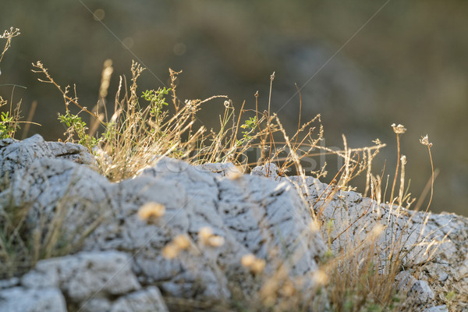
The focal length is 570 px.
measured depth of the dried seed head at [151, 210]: 69 cm
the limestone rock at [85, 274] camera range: 65 cm
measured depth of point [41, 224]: 70 cm
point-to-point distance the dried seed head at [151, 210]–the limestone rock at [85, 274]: 11 cm
